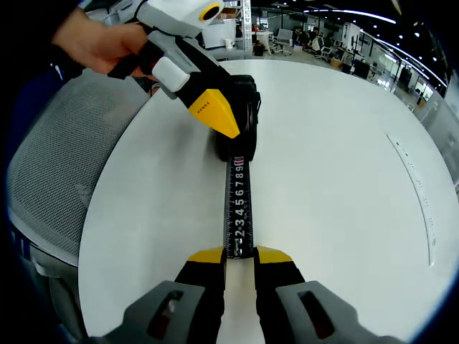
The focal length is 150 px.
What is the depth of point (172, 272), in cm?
11.4
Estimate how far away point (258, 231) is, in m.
0.132
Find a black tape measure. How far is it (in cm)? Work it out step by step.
Location: (238, 204)
Endpoints: (225, 207), (251, 207)
Span in the image = 251 − 225 = 26 px
Real span ≈ 2.3 cm
Depth = focal length × real span / span in the image = 150 × 2.3 / 26 = 13.3 cm
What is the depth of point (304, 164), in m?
0.170
